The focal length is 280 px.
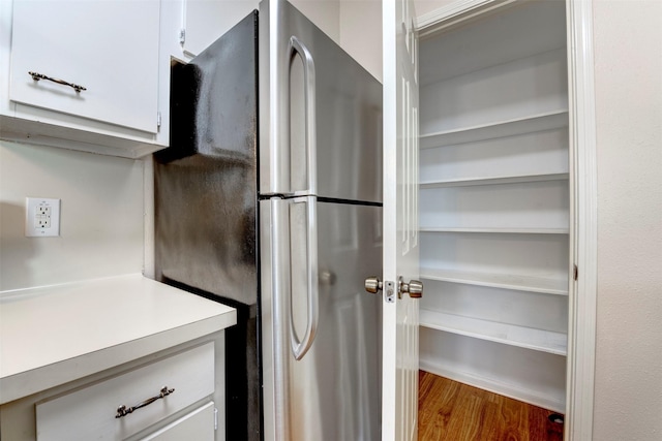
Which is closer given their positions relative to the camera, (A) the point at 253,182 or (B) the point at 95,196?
(A) the point at 253,182

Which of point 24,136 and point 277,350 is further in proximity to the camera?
point 24,136

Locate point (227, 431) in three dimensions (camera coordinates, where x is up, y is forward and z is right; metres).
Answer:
(-0.62, 0.81, -0.31)

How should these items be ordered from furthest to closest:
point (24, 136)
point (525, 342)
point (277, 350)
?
1. point (525, 342)
2. point (24, 136)
3. point (277, 350)

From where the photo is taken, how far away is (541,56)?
173cm

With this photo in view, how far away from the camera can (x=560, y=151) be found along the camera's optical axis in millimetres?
1684

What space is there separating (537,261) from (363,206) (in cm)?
142

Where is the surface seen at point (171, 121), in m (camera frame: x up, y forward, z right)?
(0.37, 1.04, -0.60)

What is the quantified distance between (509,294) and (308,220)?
1.73m

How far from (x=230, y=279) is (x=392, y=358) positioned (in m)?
0.50

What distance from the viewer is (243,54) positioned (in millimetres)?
779

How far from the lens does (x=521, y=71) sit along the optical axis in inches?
70.6

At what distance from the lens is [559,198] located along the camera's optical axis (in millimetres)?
1693

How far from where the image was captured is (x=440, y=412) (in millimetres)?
1618

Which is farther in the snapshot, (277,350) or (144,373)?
(277,350)

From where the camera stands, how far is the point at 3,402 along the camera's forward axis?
0.43 meters

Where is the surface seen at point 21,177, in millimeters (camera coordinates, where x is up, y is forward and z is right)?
(140, 889, -997)

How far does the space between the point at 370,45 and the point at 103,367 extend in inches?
76.8

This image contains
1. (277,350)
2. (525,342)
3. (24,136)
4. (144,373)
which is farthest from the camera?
(525,342)

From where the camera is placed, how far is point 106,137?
91 cm

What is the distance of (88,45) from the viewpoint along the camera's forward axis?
0.78m

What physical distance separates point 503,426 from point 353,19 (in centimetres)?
261

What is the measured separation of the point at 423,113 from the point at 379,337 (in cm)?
172
